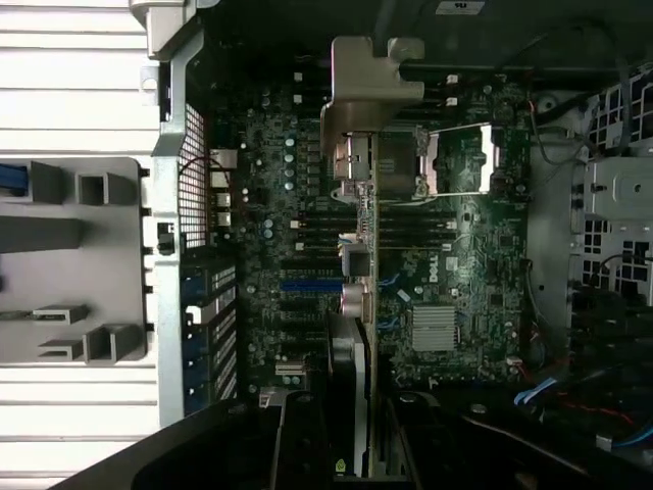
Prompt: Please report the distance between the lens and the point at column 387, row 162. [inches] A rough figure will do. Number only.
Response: 15

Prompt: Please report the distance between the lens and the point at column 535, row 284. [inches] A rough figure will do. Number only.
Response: 16

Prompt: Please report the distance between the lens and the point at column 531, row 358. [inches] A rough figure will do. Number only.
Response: 16

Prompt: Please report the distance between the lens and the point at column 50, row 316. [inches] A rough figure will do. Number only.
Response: 15

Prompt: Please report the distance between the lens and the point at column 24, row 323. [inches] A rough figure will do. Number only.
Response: 15

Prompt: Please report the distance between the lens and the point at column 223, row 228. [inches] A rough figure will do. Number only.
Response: 15

